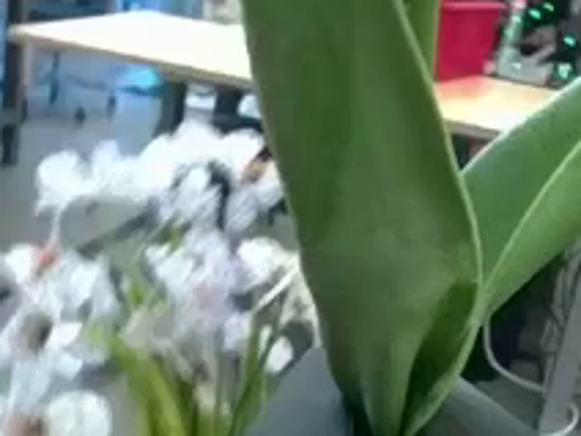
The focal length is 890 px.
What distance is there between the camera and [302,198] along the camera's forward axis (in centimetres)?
8.9

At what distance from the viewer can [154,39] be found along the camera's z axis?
7.844 ft

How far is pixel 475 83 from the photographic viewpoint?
2.368 metres

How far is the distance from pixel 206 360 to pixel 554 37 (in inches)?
106.96

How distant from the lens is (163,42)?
2365 millimetres

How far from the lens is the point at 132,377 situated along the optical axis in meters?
0.273

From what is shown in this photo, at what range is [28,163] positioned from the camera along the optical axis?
151.20 inches

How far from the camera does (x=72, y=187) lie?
28.6cm

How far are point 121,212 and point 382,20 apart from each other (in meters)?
0.213

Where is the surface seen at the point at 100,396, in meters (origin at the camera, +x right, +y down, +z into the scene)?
(-0.058, 0.054, 0.269)

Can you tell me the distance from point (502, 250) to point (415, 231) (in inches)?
0.56

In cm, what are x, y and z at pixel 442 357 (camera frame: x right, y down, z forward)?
(1.5, 1.4, 8.8)

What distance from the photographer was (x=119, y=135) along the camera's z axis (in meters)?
4.325

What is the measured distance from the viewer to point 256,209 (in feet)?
0.938

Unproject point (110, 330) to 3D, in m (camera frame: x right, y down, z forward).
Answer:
(-0.055, 0.035, 0.274)

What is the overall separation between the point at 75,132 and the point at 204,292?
4.161 metres
